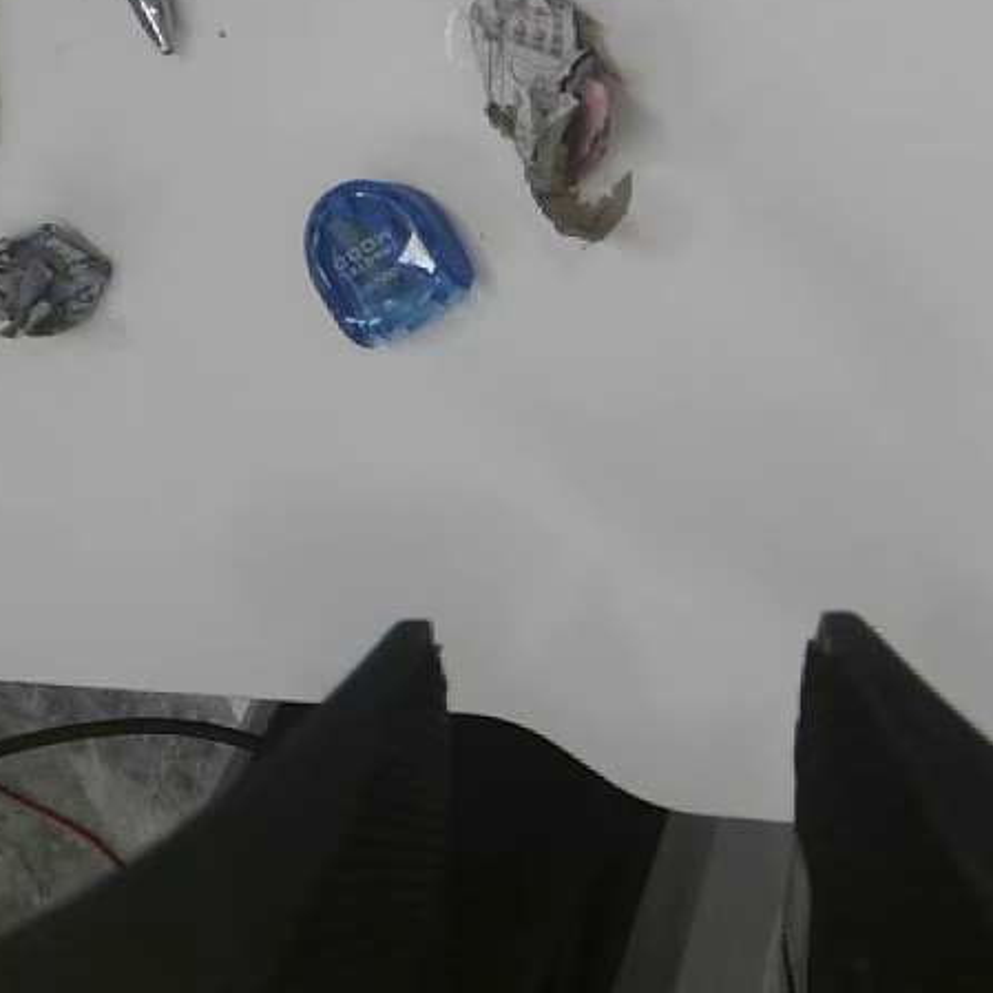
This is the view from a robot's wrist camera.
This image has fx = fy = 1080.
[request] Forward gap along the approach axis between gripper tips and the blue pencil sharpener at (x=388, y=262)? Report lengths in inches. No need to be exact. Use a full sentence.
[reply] The blue pencil sharpener at (x=388, y=262) lies ahead of the gripper tips, along the gripper axis, by 7 inches.
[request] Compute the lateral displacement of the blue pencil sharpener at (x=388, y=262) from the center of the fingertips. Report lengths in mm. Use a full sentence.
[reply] The lateral offset of the blue pencil sharpener at (x=388, y=262) from the gripper fingertips is 55 millimeters left.
